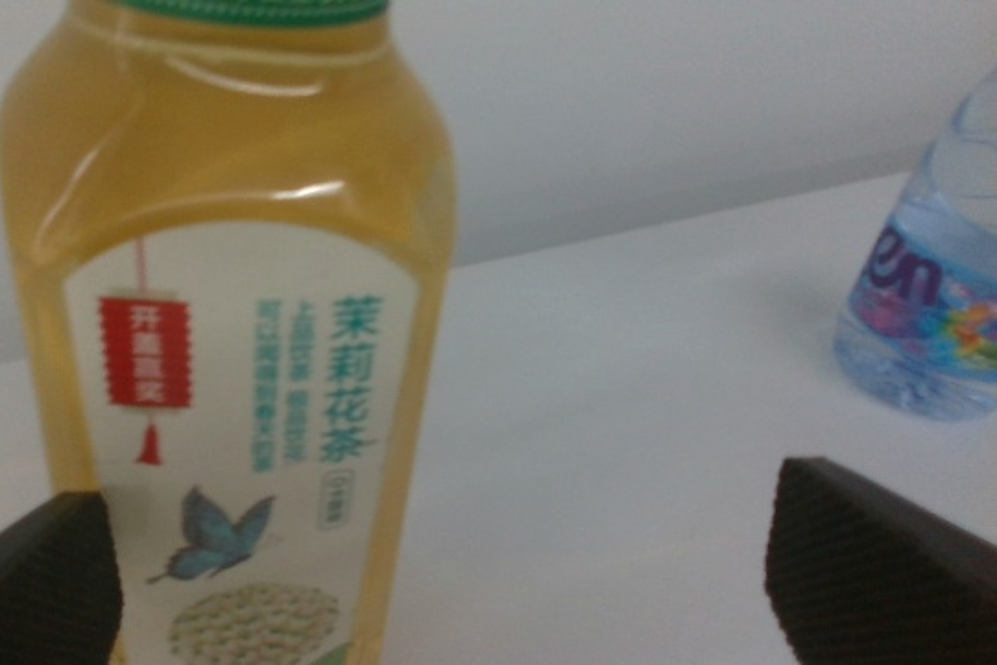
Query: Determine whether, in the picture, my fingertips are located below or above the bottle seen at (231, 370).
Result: Below
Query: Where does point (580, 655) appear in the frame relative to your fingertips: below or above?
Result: Below
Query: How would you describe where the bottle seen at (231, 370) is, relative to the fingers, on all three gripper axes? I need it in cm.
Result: Left 2.8 cm / up 2.5 cm / forward 0.2 cm
